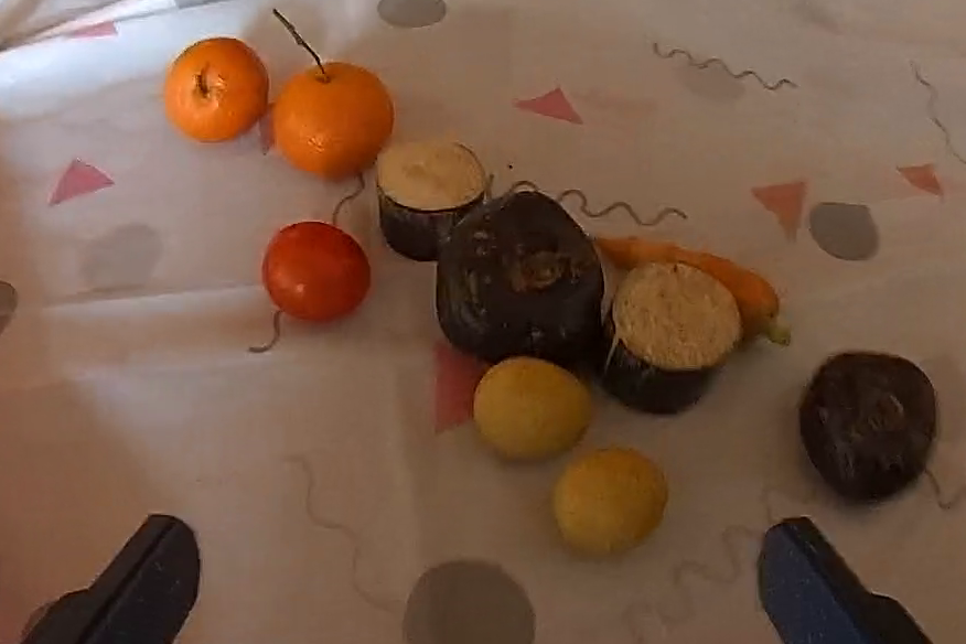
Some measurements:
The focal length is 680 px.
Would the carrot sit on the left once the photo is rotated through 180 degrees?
yes
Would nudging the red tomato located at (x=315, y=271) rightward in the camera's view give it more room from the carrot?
no
